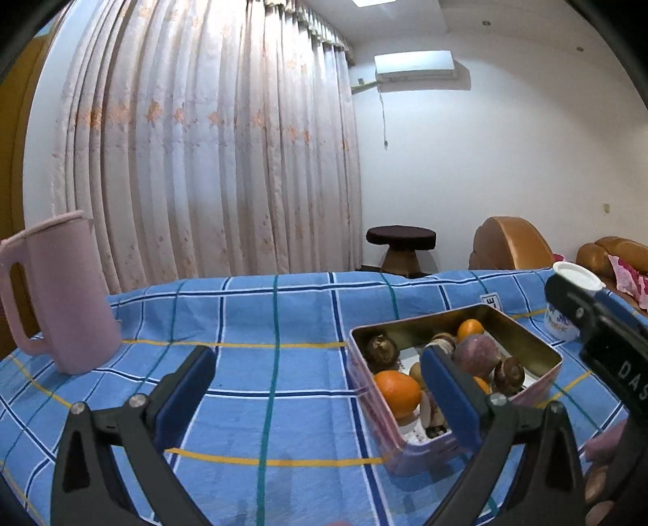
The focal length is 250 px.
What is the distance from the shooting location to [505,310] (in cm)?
29.3

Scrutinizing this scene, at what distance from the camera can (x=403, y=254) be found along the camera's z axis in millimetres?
1969

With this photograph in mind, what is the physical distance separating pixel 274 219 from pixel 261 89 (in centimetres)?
82.9

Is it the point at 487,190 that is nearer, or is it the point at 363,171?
the point at 487,190

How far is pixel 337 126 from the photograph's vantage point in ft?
6.311

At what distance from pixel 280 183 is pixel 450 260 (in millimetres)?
1843

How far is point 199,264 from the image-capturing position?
44.45 inches

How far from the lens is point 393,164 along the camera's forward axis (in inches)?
87.93

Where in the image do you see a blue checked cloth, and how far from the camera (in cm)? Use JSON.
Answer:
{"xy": [276, 320], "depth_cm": 31.5}

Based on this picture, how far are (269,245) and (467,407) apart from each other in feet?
4.470

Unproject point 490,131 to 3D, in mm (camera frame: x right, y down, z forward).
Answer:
(1649, -1381, 1607)

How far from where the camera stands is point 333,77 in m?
1.758

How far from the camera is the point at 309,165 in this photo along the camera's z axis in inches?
67.12

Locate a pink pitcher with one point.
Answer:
(61,291)

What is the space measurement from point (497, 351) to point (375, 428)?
5.66 inches

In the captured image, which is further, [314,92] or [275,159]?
[314,92]

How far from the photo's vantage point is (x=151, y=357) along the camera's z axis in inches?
10.48

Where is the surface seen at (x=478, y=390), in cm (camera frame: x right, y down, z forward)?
(5.7, 4.0, 6.7)

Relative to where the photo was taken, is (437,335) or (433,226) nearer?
(437,335)
